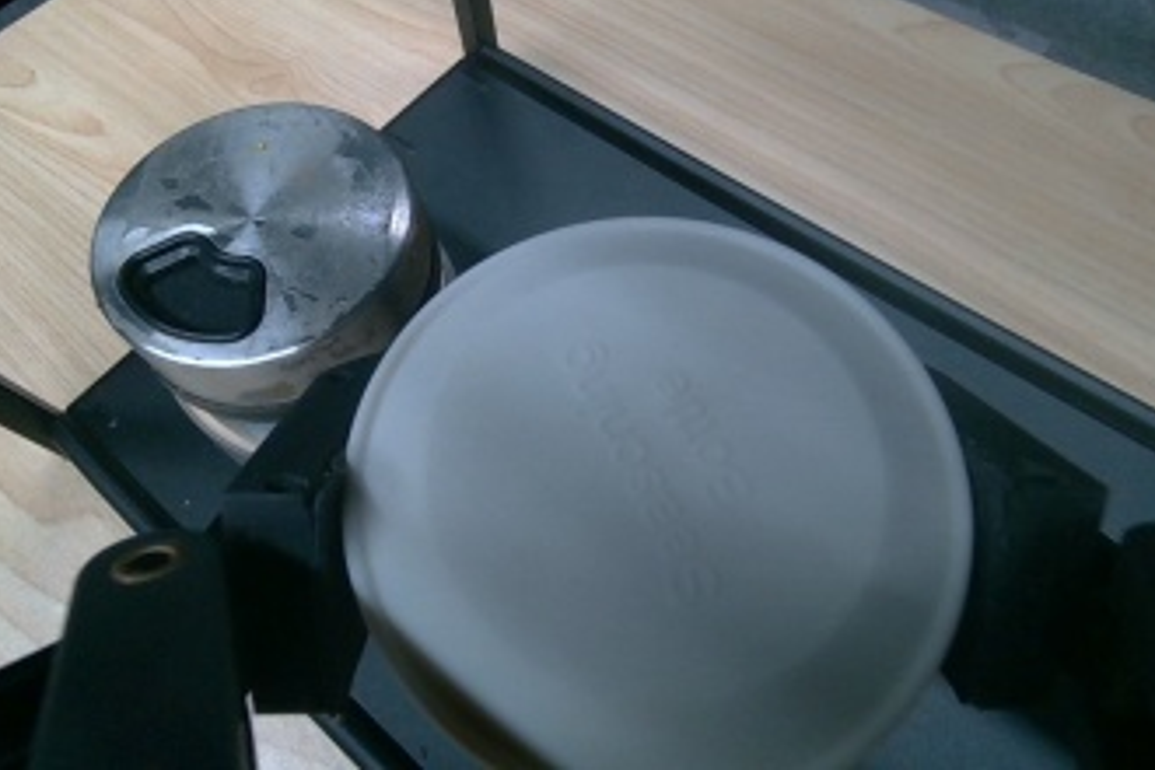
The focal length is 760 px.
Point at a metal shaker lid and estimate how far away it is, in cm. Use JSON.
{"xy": [260, 257], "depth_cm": 11.7}
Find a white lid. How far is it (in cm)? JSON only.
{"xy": [659, 502], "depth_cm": 7.3}
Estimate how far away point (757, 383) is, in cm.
7.8
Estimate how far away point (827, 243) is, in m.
0.232
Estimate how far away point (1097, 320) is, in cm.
23.1
